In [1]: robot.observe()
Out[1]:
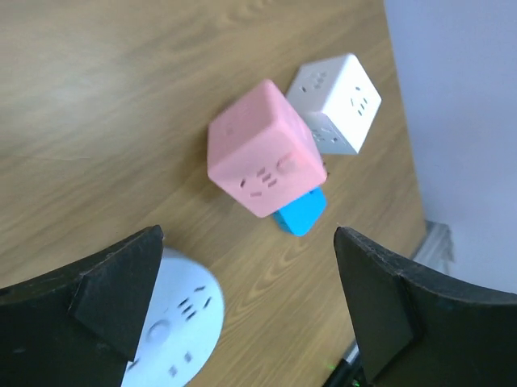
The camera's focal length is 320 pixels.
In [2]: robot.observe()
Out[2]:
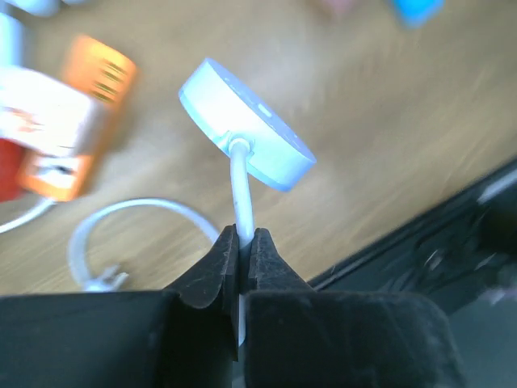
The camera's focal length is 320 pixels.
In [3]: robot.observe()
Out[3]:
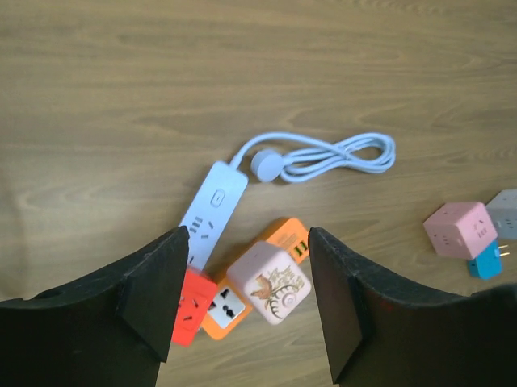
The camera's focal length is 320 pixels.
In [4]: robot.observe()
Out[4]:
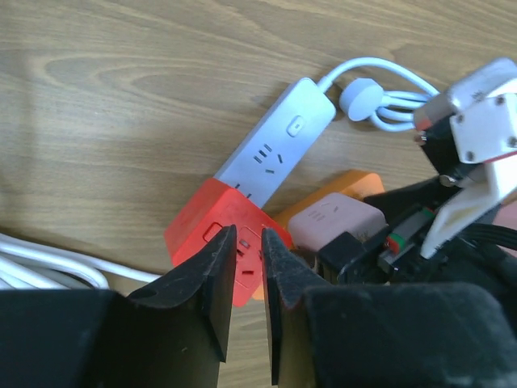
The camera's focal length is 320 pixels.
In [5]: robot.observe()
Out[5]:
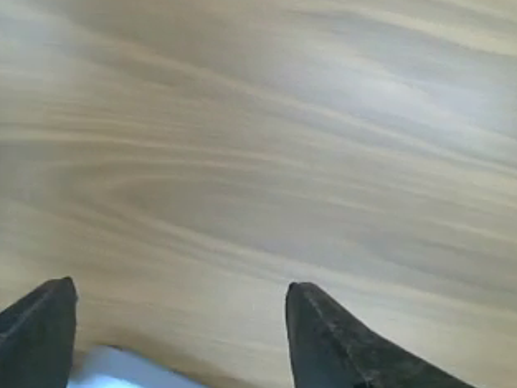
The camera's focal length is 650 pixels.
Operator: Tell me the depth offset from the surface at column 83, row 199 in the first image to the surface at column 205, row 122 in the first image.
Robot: ~46 mm
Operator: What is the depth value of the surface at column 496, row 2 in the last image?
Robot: ~248 mm
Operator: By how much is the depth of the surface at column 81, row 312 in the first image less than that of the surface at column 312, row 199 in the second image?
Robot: 303 mm
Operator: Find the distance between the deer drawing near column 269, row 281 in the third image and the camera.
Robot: ~291 mm
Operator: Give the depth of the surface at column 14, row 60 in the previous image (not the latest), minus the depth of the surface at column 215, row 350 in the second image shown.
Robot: 148 mm
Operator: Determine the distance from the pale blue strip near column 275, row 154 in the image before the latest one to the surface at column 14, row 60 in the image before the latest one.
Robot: ~192 mm
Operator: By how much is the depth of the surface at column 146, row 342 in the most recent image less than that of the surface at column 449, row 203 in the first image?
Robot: 271 mm
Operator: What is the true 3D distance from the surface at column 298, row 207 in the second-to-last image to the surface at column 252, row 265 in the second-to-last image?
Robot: ~103 mm
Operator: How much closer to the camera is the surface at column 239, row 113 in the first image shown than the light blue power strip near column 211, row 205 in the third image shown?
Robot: 131 mm
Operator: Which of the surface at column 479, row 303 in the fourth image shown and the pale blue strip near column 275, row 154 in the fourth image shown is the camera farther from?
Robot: the pale blue strip near column 275, row 154 in the fourth image shown
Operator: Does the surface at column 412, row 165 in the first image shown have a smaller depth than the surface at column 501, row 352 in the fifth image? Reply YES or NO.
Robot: NO
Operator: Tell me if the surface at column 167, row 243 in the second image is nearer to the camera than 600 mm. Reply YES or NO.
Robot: YES
